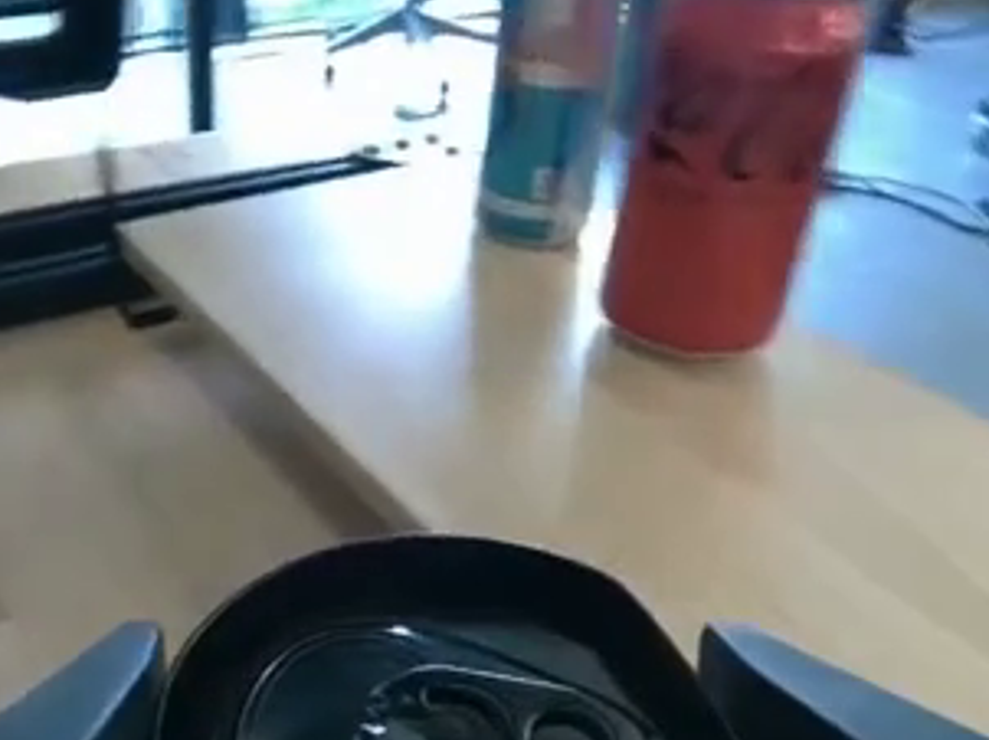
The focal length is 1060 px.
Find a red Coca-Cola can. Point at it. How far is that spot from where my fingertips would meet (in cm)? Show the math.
Where the fingertips would meet: pixel (463, 670), depth ≈ 10.9 cm
Red Coca-Cola can: pixel (758, 24), depth ≈ 30.2 cm
Forward = object depth − fingertip depth = 30.2 − 10.9 = 19.3 cm
Right of the fingertips ≈ 10.3 cm
Down from the fingertips ≈ -15.2 cm
Distance = √(forward² + right² + down²) = √(19.3² + 10.3² + (-15.2)²) = 26.6 cm
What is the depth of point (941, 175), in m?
3.126
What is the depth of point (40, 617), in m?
0.322
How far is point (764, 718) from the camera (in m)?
0.090
